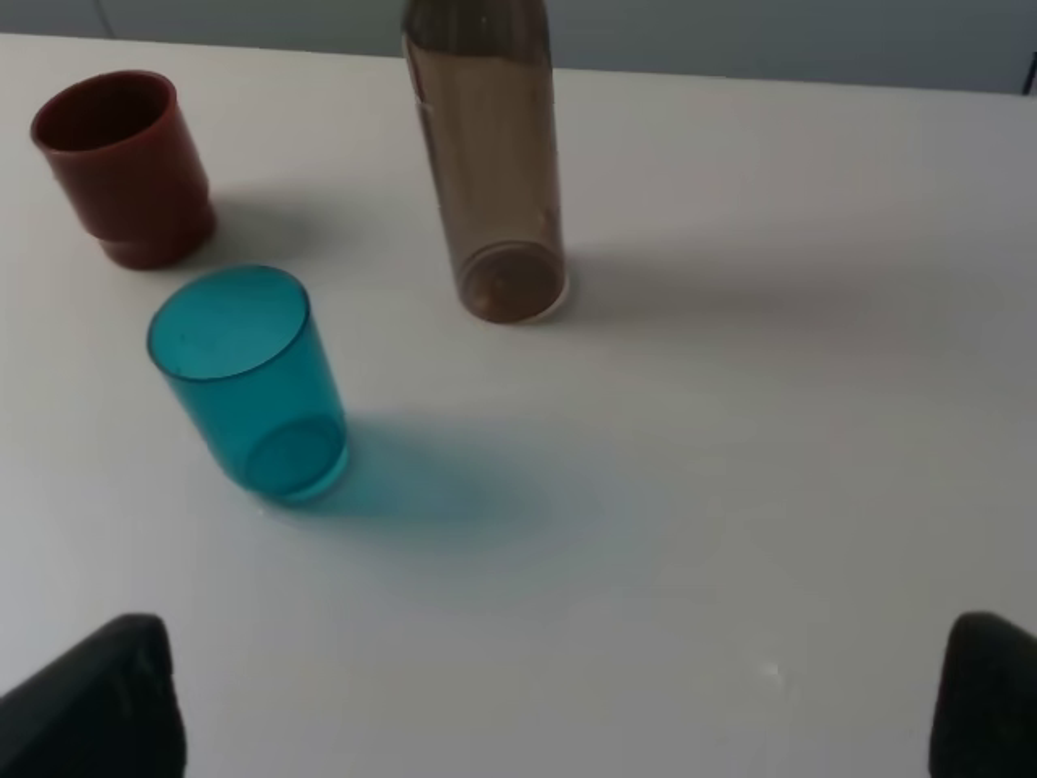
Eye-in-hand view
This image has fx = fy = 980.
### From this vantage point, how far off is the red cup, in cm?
57.4 centimeters.

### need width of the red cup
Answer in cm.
7.5 centimeters.

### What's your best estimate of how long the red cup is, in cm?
11.3 centimeters.

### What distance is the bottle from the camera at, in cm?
41.7 centimeters.

